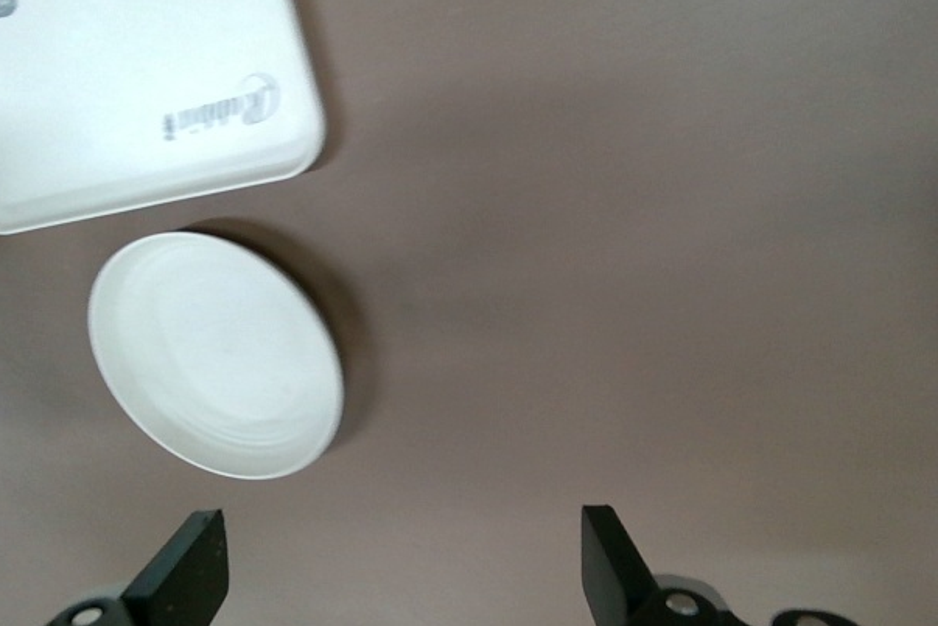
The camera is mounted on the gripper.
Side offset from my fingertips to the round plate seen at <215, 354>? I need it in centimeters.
left 15.8 cm
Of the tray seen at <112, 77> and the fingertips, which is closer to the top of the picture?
the tray seen at <112, 77>
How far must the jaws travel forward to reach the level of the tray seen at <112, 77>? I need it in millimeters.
roughly 239 mm
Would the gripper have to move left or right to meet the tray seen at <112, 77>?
left
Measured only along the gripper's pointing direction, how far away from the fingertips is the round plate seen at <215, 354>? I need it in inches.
roughly 11.3 in
